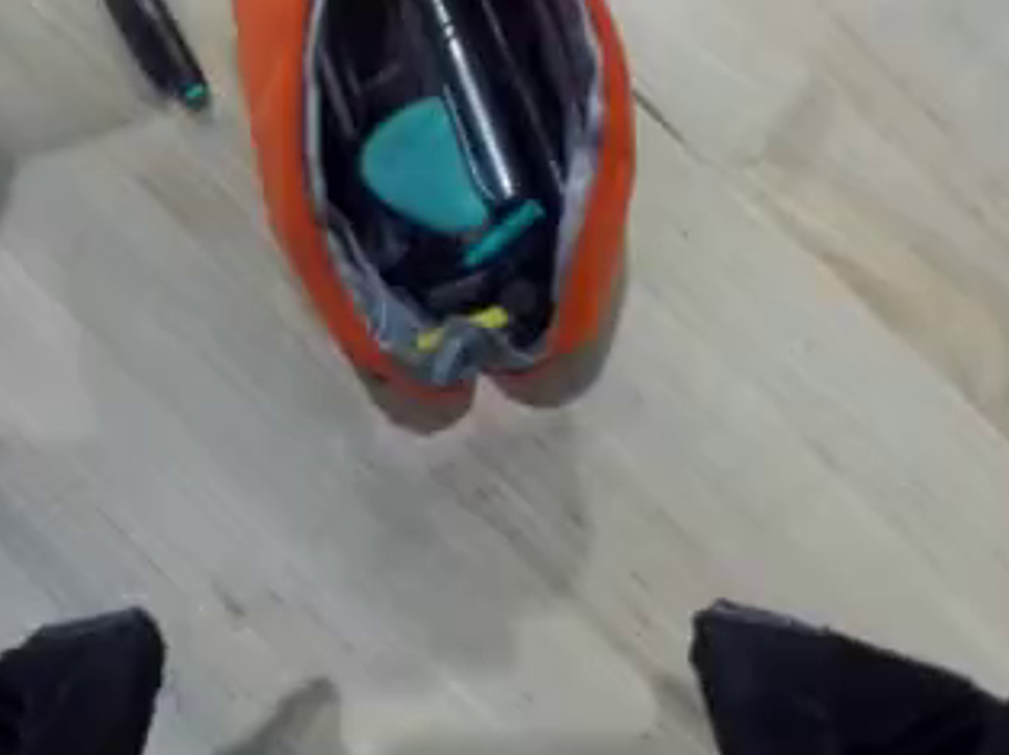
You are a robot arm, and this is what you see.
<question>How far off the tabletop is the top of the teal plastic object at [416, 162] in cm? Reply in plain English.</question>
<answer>The top of the teal plastic object at [416, 162] is 3.3 centimetres above the tabletop.</answer>
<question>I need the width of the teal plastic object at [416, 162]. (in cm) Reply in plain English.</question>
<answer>The physical width of the teal plastic object at [416, 162] comes out to 2.8 centimetres.</answer>
